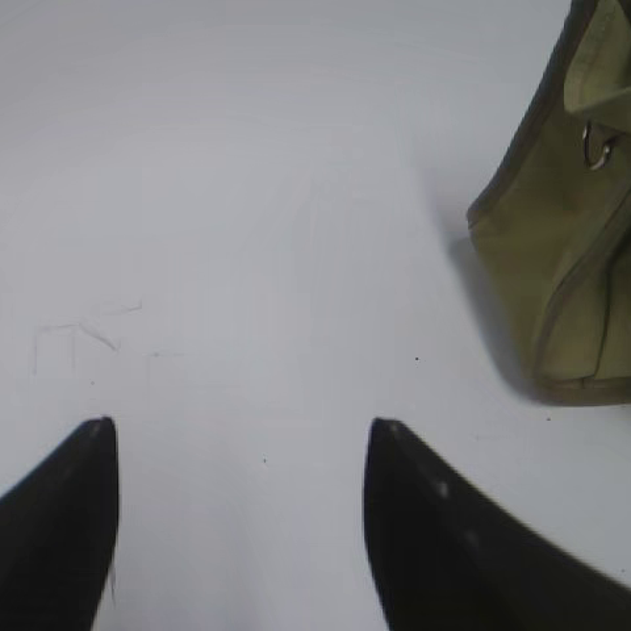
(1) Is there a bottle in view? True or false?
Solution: false
(2) Measure the sideways offset of the bag seen at x=575, y=250 from the jaws.
Solution: 135 millimeters to the right
